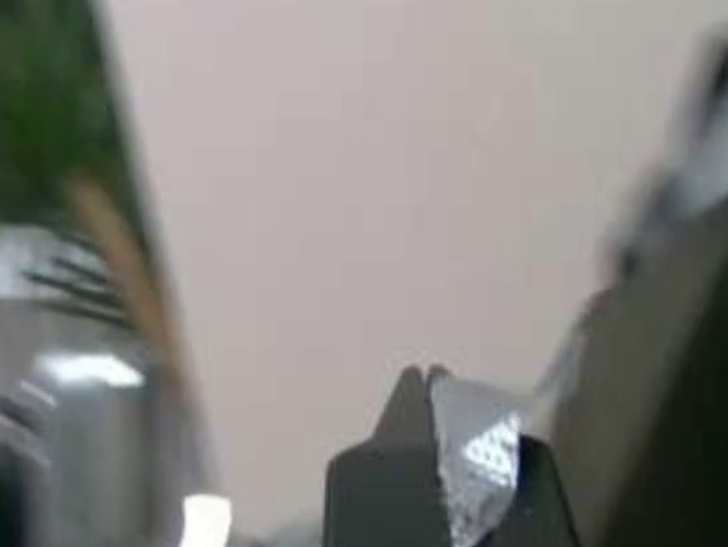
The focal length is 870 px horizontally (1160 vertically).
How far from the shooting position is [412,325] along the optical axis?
0.563 m

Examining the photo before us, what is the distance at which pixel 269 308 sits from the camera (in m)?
0.733

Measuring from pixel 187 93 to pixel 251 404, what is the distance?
0.871 ft

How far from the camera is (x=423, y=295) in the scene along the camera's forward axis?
557 mm

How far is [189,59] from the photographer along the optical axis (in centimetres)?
87.8

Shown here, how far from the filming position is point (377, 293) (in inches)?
23.68

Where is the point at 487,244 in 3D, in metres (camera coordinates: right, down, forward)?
(0.072, -0.012, 0.509)

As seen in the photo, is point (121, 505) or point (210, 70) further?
point (210, 70)

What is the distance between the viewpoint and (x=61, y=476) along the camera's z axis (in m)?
0.207

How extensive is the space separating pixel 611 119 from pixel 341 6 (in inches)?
10.84

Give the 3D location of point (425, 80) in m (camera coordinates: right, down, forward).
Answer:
(0.039, -0.093, 0.569)

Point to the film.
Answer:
(478, 459)

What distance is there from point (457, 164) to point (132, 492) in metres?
0.356

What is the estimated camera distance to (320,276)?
0.665m

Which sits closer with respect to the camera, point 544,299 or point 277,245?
point 544,299

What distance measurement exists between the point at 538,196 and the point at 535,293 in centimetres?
4.0

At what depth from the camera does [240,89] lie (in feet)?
2.589

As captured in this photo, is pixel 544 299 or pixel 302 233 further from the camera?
pixel 302 233
